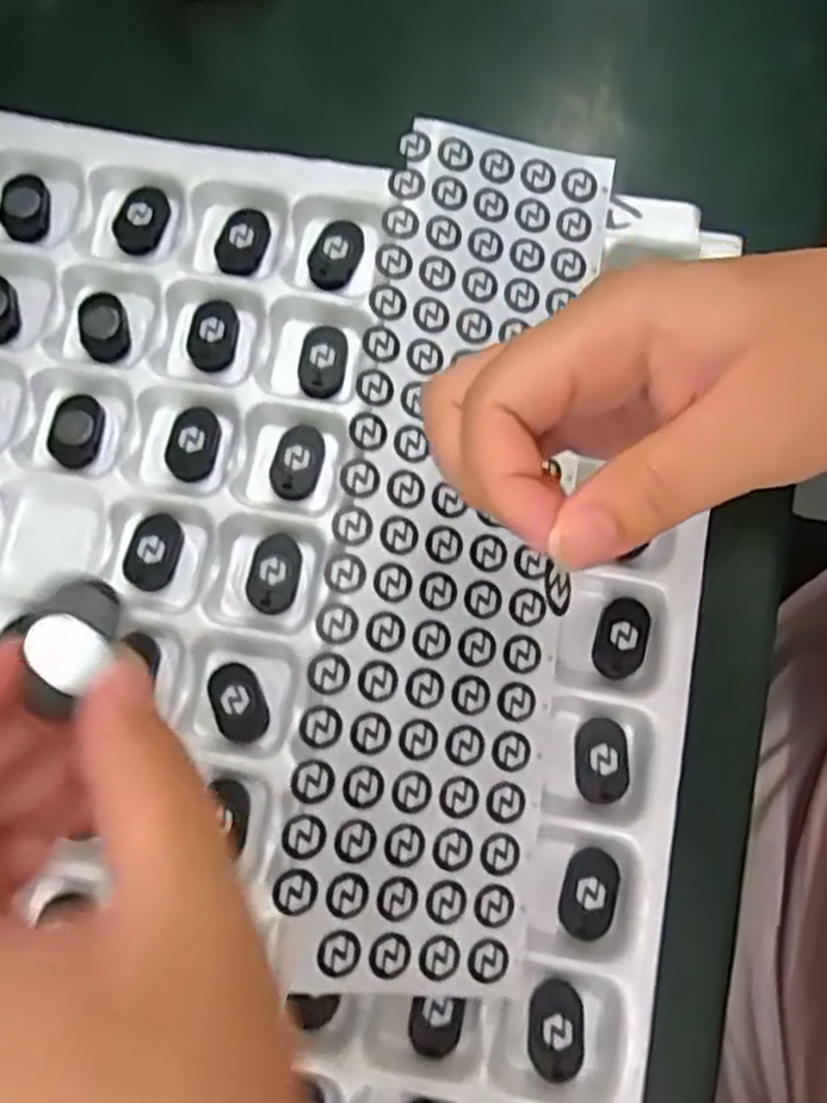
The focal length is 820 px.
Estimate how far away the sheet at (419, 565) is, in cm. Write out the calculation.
Edges: (513, 138), (385, 992)
Real size ≈ 30.1 cm
Size in pixels = √((513 − 385)² + (992 − 138)²) = 864 px
Distance = focal length × real size ÷ size in pixels = 820 × 30.1 ÷ 864 = 28.6 cm
